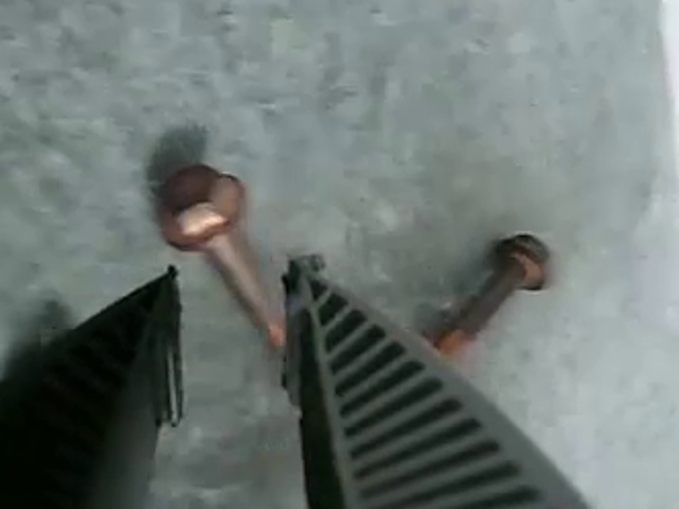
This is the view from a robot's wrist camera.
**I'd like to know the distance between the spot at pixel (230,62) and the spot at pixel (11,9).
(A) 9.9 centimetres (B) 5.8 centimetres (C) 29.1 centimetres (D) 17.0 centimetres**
B

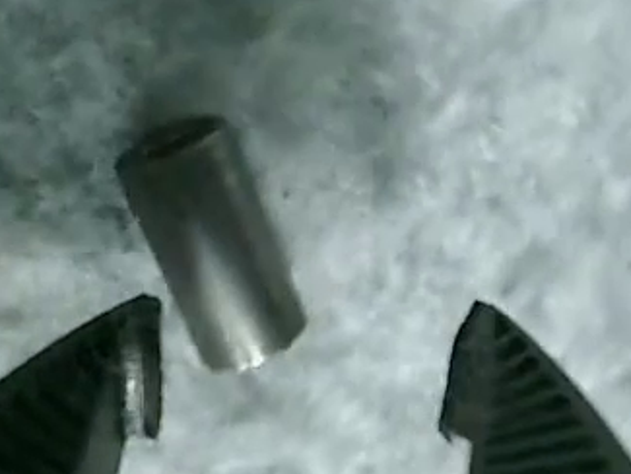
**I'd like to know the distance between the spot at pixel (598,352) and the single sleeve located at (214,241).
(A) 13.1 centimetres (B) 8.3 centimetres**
B

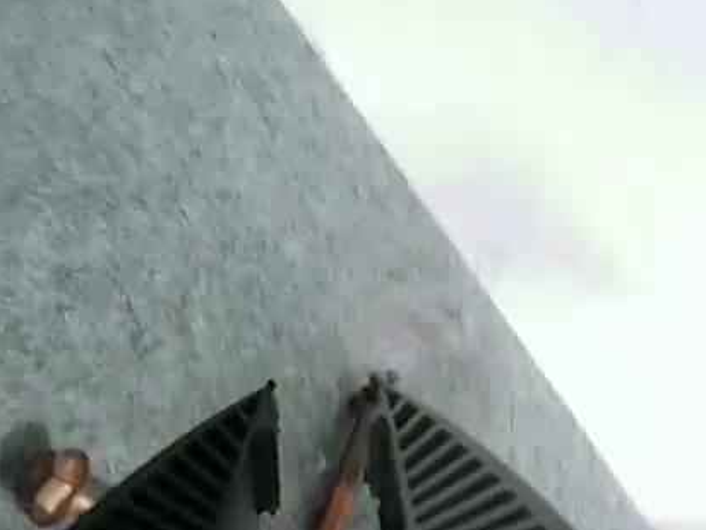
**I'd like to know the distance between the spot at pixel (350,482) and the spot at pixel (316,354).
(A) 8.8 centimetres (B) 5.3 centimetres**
B

